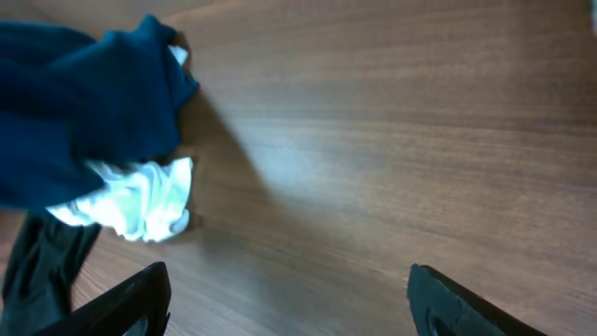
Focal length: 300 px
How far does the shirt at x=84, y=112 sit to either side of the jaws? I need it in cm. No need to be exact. left by 25 centimetres
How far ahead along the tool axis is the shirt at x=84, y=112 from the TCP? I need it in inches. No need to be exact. 11 inches
